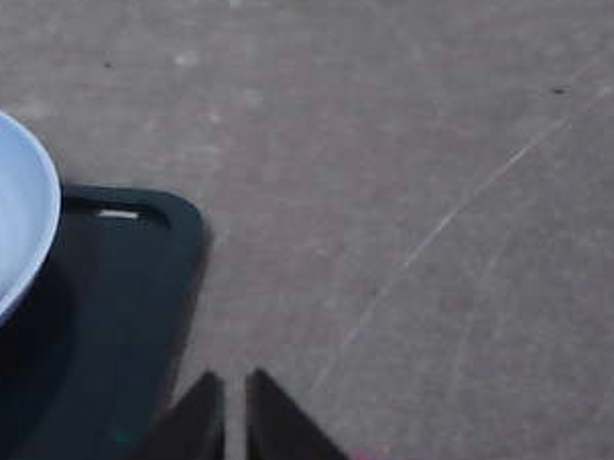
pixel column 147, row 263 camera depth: 33.5 cm
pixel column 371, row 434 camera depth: 27.9 cm
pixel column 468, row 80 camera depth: 47.3 cm
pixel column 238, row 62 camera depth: 48.0 cm
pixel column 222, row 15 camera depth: 52.8 cm
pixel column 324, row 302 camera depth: 32.6 cm
